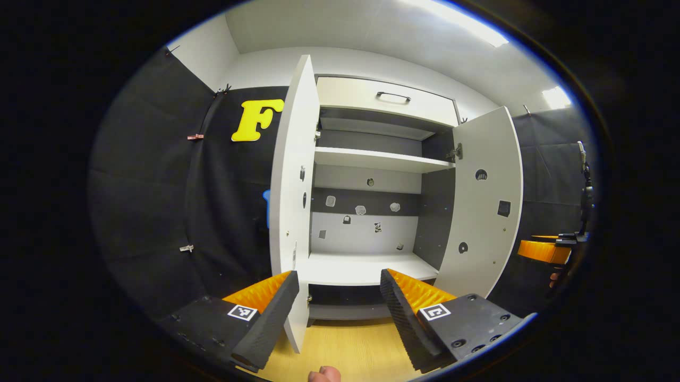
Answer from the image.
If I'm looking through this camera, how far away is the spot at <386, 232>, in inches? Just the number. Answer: 32.5
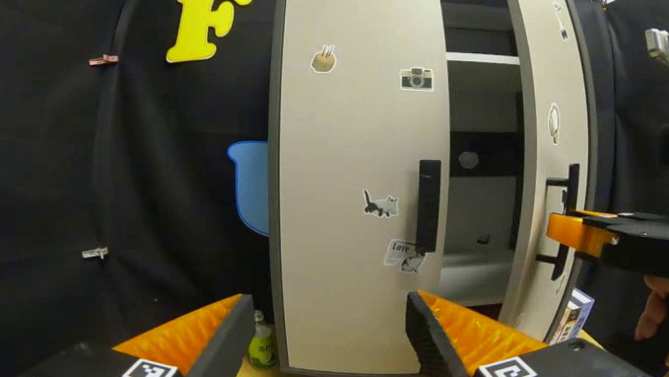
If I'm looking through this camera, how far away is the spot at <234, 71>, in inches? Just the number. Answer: 34.3
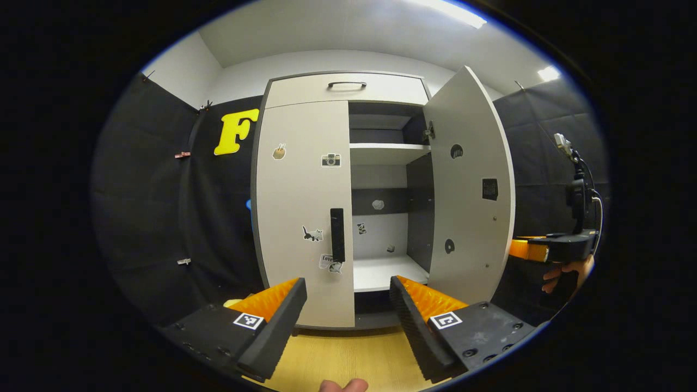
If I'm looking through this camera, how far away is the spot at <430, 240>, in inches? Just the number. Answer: 20.8
